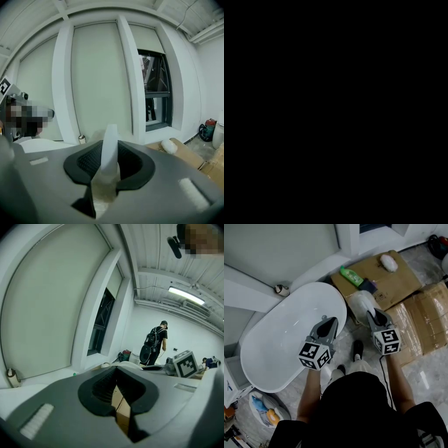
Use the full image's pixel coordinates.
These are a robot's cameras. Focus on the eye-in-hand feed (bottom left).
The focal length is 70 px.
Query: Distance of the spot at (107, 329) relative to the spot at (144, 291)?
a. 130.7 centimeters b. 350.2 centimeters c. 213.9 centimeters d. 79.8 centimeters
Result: c
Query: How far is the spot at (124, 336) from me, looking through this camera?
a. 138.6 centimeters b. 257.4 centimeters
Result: b
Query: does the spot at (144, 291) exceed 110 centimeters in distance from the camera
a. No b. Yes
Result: b
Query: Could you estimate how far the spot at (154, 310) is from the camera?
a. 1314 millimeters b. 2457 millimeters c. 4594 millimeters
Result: b
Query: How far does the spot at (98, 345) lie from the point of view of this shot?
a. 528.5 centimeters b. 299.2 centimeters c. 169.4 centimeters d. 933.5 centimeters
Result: c
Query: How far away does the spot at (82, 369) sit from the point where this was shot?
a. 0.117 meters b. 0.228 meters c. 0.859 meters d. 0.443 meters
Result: c
